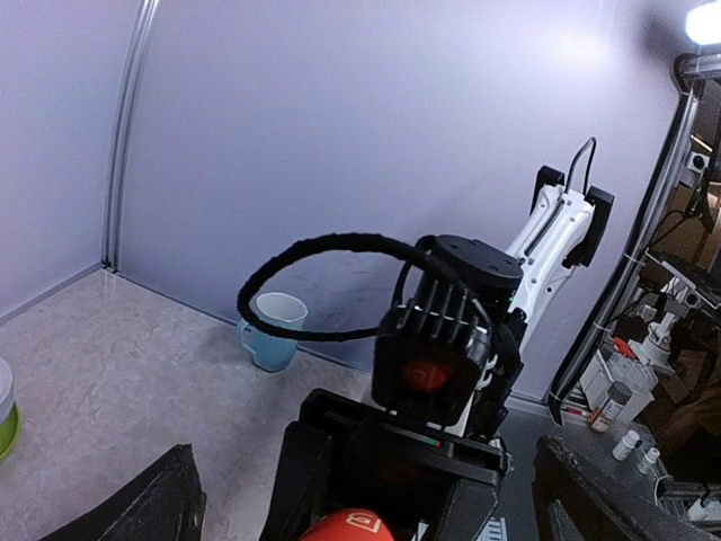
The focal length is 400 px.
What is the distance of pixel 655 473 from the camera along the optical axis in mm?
589

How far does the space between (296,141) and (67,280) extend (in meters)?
0.546

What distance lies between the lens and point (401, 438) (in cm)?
16.1

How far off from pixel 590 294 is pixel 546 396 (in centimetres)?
23.7

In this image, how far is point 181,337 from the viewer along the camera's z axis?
0.628 meters

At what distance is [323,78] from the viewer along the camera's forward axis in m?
0.614

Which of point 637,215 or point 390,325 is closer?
point 390,325

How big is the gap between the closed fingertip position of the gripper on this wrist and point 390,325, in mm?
44

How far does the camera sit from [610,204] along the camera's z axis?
1.224 ft

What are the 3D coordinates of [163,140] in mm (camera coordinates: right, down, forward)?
(-390, -257, 690)

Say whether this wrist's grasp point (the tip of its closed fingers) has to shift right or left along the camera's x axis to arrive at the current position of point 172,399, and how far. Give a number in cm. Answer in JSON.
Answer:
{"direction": "left", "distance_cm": 26.7}

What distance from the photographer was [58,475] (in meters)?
0.317

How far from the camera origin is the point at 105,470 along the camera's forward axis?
1.163ft

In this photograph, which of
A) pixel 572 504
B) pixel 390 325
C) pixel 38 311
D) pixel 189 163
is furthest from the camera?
pixel 189 163

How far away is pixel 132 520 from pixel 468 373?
0.099 metres

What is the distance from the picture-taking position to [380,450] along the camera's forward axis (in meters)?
0.155

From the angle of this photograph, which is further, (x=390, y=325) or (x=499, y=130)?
(x=499, y=130)

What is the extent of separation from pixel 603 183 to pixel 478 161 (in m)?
0.235

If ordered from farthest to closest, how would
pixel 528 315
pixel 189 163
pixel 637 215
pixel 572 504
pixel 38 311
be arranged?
pixel 189 163
pixel 637 215
pixel 38 311
pixel 528 315
pixel 572 504

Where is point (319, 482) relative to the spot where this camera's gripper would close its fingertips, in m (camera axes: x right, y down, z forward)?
(-0.019, 0.039, 0.058)

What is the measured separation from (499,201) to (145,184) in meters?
0.689

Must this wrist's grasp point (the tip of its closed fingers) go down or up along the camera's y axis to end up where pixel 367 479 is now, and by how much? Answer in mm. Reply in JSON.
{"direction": "down", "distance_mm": 42}

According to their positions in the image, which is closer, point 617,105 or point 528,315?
point 528,315

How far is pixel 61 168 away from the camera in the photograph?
0.563m

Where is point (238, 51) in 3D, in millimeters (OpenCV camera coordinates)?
(-221, -392, 613)

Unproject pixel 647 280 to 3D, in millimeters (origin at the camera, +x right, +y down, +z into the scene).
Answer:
(542, 17, 622)

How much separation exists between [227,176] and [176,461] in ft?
2.247
